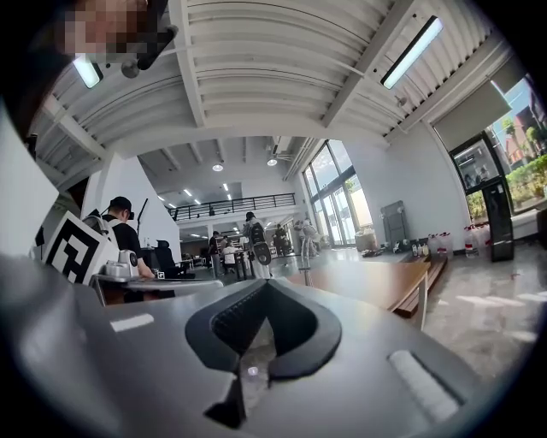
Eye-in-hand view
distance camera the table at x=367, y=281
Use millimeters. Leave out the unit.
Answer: 662
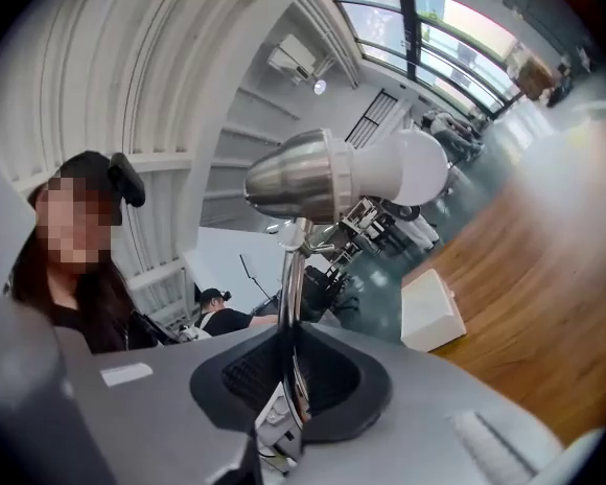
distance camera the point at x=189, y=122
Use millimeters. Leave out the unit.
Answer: 1123
